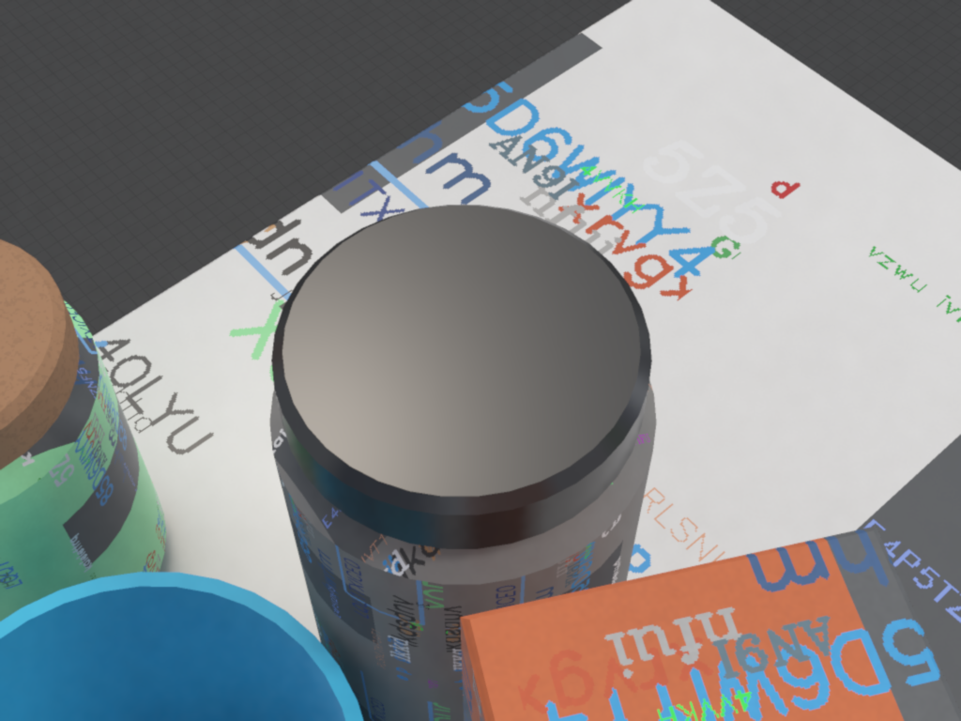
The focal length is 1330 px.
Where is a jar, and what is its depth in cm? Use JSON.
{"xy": [455, 437], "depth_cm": 20.0}
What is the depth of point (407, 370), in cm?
20.7
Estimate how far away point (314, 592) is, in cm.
24.7
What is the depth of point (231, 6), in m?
1.404
